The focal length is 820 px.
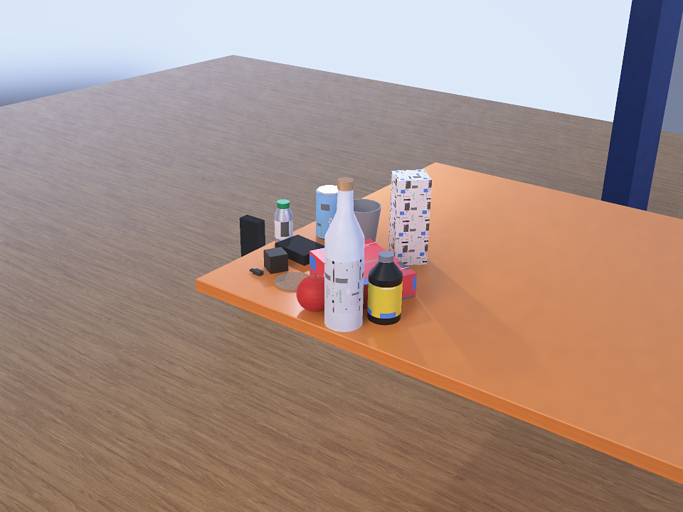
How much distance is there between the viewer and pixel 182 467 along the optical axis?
7.951ft

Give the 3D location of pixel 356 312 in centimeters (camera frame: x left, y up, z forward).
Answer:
(-3.0, -11.0, 160.3)

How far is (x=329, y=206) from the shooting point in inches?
77.47

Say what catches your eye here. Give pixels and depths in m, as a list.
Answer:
- coaster [289, 281]: 1.798 m
- bottle [283, 221]: 1.945 m

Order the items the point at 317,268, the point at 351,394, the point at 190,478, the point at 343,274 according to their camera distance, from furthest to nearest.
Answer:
the point at 351,394
the point at 190,478
the point at 317,268
the point at 343,274

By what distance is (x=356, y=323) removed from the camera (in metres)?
1.615

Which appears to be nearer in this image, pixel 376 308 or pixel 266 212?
pixel 376 308

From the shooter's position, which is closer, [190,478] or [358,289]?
[358,289]

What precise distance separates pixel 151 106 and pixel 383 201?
13.996ft

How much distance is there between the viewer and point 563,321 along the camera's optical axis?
165.8 centimetres

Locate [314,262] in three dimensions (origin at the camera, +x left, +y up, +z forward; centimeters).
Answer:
(6.0, -1.3, 180.7)

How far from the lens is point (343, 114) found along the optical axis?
5.984 metres

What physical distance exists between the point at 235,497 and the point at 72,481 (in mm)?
478

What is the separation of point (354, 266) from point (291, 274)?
0.304 metres

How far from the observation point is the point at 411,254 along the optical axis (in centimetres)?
187.6

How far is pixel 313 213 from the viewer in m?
4.235

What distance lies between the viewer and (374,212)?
190.6 cm

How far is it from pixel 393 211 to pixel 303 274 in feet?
0.813
